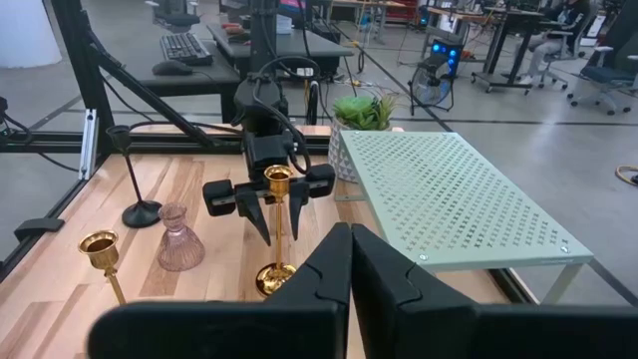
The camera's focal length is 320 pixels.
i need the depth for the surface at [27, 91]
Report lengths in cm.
About 293 centimeters from the camera.
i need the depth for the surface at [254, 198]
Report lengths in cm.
About 44 centimeters from the camera.
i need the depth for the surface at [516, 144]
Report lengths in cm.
About 294 centimeters from the camera.
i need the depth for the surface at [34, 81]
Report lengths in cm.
About 315 centimeters from the camera.
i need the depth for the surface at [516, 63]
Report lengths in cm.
About 415 centimeters from the camera.
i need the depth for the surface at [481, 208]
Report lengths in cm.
About 41 centimeters from the camera.
